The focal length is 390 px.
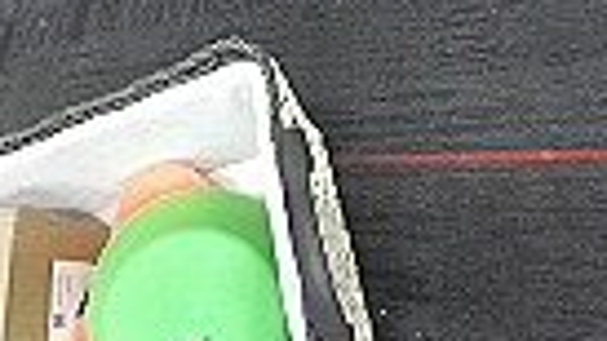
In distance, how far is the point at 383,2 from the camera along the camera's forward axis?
458mm

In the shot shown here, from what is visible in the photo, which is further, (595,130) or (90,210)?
(90,210)

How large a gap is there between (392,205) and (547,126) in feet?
0.502

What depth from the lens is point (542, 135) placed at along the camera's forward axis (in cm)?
36.7

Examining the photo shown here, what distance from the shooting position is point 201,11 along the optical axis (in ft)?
1.778

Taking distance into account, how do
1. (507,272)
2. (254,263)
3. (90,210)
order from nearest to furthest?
1. (254,263)
2. (507,272)
3. (90,210)

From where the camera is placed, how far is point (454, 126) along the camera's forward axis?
39.2cm

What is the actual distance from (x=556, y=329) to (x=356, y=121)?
25.0cm

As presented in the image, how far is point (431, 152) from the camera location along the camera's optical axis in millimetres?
390

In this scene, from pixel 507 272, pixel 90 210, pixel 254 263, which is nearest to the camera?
pixel 254 263

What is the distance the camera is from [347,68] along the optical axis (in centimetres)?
44.6

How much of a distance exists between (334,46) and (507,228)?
0.263 m

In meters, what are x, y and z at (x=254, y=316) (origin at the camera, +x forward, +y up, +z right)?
(0.267, -0.103, -0.034)

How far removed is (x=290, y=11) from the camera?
494 millimetres

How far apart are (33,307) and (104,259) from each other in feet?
0.277

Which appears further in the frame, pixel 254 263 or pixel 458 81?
pixel 458 81

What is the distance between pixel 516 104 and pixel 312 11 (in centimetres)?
25.3

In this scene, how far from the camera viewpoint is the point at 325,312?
18.4 centimetres

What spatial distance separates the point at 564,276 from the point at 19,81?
2.618 feet

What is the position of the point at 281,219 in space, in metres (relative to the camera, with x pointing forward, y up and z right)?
(0.230, -0.029, -0.013)

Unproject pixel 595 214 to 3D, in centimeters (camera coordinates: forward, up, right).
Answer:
(33.7, -3.6, 23.8)

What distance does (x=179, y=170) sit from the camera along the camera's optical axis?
37.2 centimetres

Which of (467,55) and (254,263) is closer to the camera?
(254,263)
